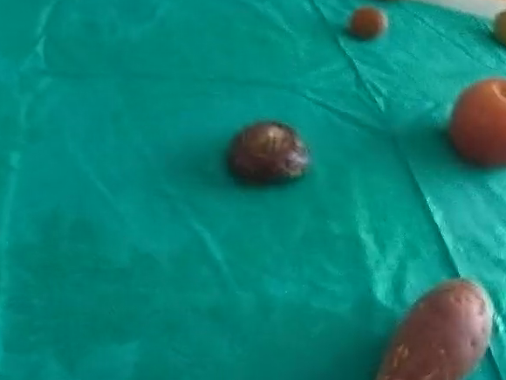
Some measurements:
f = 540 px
breadth of the dark wrinkled fruit at pixel (269, 153) (cm):
4.4
